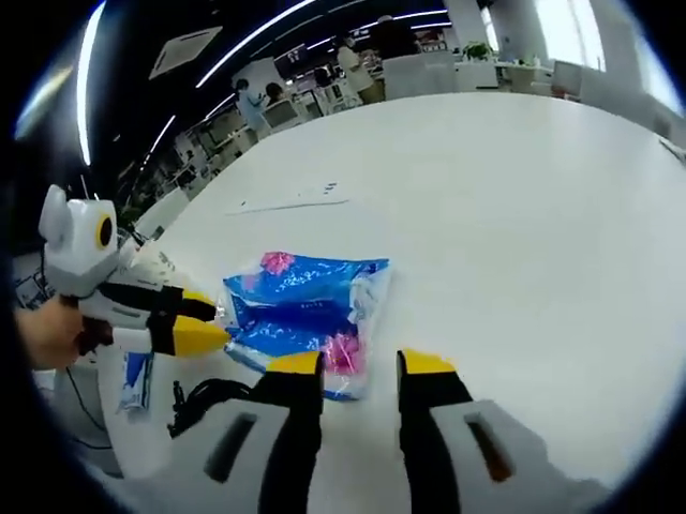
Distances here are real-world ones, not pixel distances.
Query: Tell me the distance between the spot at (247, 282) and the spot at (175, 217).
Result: 209.9 cm
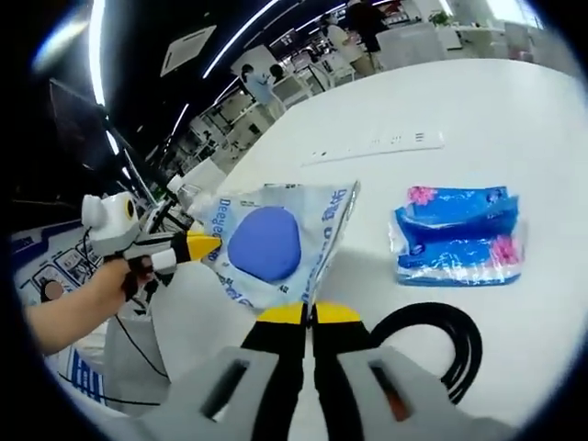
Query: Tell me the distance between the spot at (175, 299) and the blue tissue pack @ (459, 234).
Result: 58.3 cm
